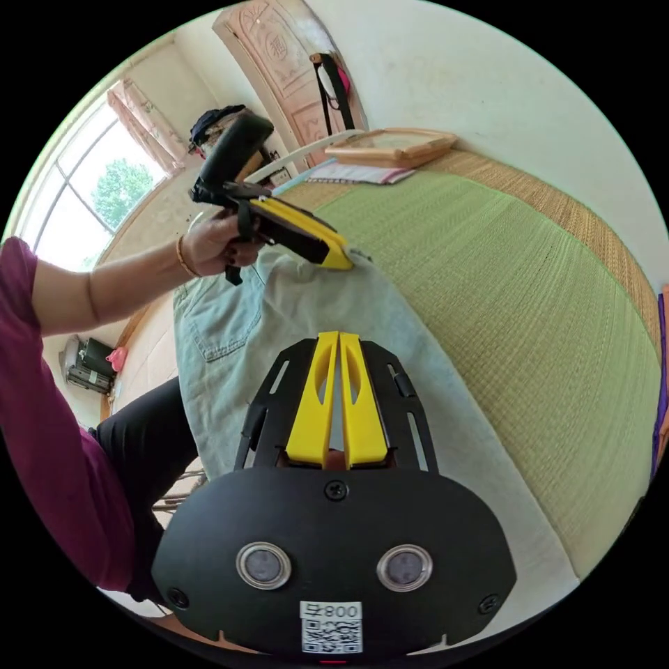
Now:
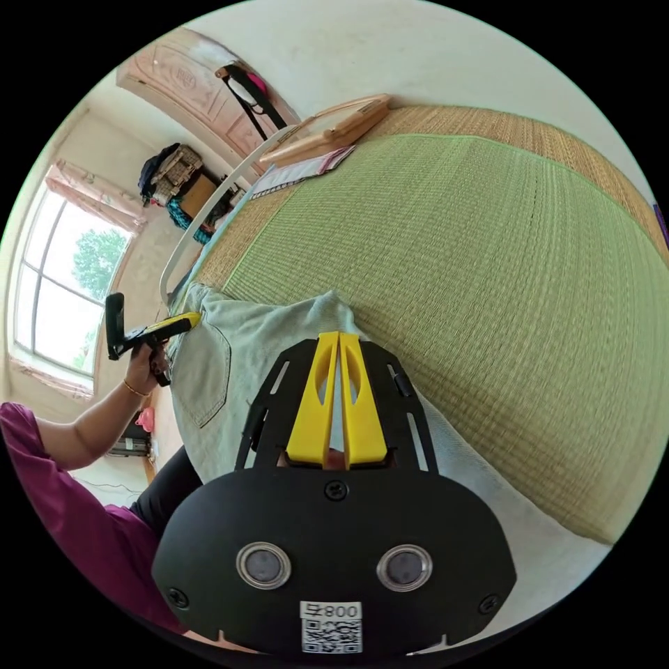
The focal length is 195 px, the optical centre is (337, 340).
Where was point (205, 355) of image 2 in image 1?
[234, 297]
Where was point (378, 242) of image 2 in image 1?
[421, 252]
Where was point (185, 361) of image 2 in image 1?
[209, 297]
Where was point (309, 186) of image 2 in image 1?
[368, 189]
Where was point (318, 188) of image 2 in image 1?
[377, 194]
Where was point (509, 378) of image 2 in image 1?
[500, 370]
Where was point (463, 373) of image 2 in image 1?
[468, 358]
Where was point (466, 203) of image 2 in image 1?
[493, 246]
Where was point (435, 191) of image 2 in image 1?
[473, 230]
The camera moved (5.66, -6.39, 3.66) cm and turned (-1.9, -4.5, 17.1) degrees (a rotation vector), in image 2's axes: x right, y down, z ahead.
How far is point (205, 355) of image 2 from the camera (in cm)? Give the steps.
Match in image 1: (234, 297)
Lens distortion: too large to triangulate
Depth by eye ≈ 31.7 cm
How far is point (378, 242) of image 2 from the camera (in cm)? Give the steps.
Match in image 1: (421, 252)
Lens distortion: too large to triangulate
Depth by eye ≈ 23.5 cm
